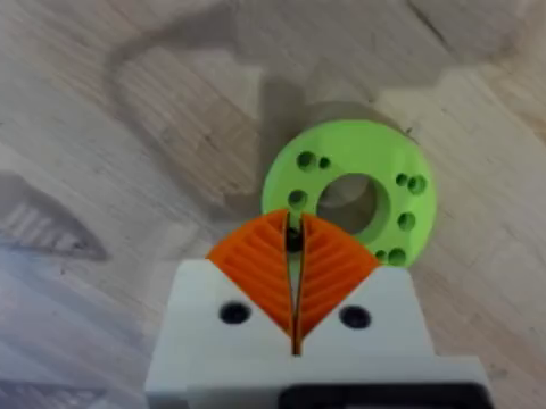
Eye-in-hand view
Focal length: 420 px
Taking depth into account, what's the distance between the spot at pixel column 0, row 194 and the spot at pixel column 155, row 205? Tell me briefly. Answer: About 8.2 centimetres, straight-line.
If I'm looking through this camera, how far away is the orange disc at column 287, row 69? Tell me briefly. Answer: No orange disc in view, so I can't say.
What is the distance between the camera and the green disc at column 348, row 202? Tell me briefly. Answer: Roughly 23.3 centimetres from the viewpoint.
